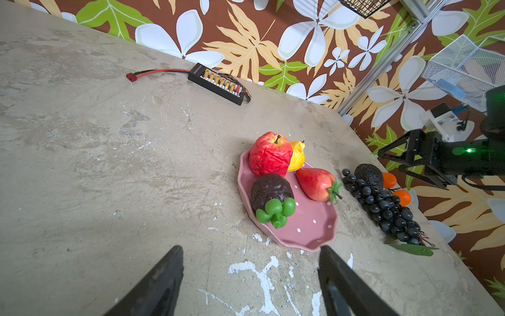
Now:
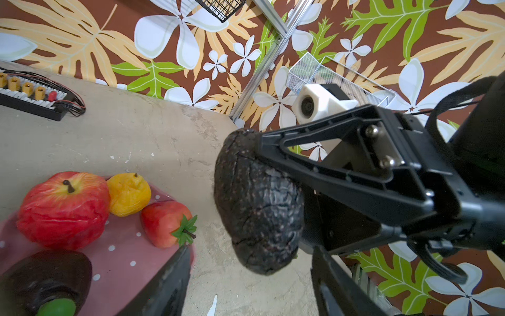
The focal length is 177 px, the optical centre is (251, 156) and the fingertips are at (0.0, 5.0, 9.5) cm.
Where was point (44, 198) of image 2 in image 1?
[269, 144]
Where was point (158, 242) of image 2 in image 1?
[314, 194]
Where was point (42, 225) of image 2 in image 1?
[269, 158]
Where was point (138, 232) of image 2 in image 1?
[295, 185]
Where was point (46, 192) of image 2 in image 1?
[268, 141]
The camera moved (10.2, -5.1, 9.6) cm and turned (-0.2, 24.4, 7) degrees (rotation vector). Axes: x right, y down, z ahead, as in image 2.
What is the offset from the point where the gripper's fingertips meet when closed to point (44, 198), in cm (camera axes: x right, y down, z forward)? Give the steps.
Match in image 1: (269, 144)
Lens distortion: small
Without the rotation = (269, 144) rotated by (0.2, -24.4, -7) degrees = (190, 145)
Shift in x = 190 − 44 = 146 px
Pixels from centre = 190 − 251 = -61 px
Depth = (focal length × move right − pixels from centre × move ahead) ÷ shift = (177 × 10.2 − (-61) × 9.6) ÷ 146 = (1805.4 − (-585.6)) ÷ 146 = 2391 ÷ 146 = 16.4 cm
Right of the camera ≈ -19.2 cm
Down from the camera ≈ 3.7 cm
From the fingertips = (right, down, depth) − fingertips = (-19.2, 3.7, 16.4) − (0.0, 5.0, 9.5) = (-19.2, -1.3, 6.9) cm
Would closing now pinch that exact spot? no
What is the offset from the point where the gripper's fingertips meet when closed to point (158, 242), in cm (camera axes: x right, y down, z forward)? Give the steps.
Match in image 1: (314, 194)
Lens distortion: small
Without the rotation = (314, 194) rotated by (0.2, -24.4, -7) degrees = (240, 188)
Shift in x = 240 − 158 = 82 px
Pixels from centre = 240 − 251 = -11 px
Depth = (focal length × move right − pixels from centre × move ahead) ÷ shift = (177 × 10.2 − (-11) × 9.6) ÷ 82 = (1805.4 − (-105.6)) ÷ 82 = 1911 ÷ 82 = 23.3 cm
Right of the camera ≈ -12.2 cm
Down from the camera ≈ 10.7 cm
From the fingertips = (right, down, depth) − fingertips = (-12.2, 10.7, 23.3) − (0.0, 5.0, 9.5) = (-12.2, 5.7, 13.8) cm
Would closing now pinch that exact spot? no
